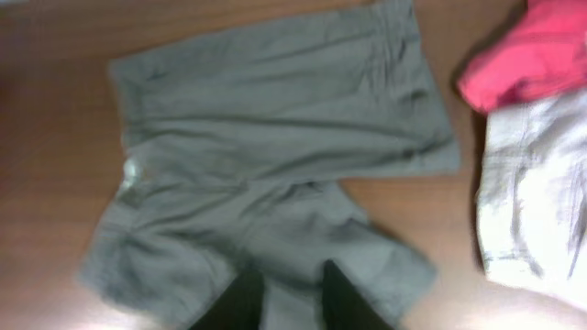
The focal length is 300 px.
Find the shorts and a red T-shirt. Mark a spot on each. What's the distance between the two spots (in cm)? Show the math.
Shorts: pixel (276, 137), depth ≈ 46.9 cm
Red T-shirt: pixel (541, 49), depth ≈ 36.6 cm
Gap in the image plane ≈ 34.9 cm
Depth gap = 46.9 - 36.6 = 10.3 cm
Distance = √(gap in the image plane² + depth gap²) = √(34.9² + 10.3²) = 36.4 cm
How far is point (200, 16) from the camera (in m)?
0.528
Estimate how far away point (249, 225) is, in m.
0.462
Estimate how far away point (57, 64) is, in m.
0.588
